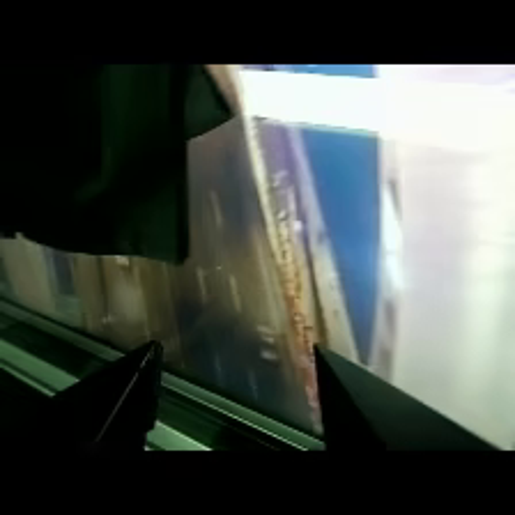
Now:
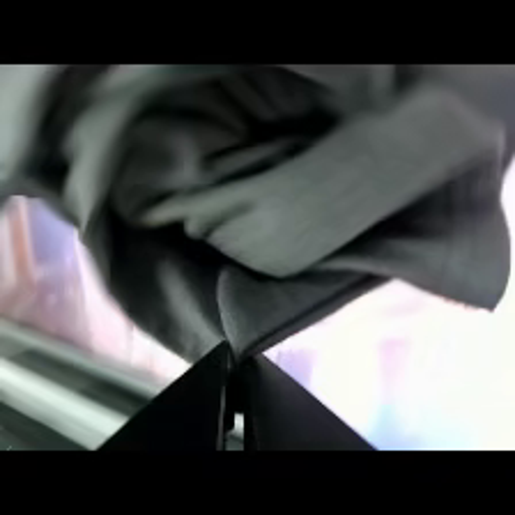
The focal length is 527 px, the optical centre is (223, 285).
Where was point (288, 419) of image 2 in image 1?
on the gripper
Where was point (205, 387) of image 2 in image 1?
on the gripper
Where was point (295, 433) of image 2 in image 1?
on the gripper
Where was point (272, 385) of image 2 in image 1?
on the gripper
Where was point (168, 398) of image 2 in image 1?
on the gripper
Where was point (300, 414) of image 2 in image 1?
on the gripper
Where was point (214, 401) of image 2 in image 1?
on the gripper
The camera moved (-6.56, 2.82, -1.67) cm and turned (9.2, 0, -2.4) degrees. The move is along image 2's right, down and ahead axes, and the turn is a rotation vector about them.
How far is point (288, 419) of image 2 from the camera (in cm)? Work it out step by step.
Match in image 1: it moves with the camera, so can't triangulate
Depth by eye: about 13.6 cm
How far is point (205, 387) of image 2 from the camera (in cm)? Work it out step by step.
Match in image 1: it moves with the camera, so can't triangulate
Depth by eye: about 15.1 cm
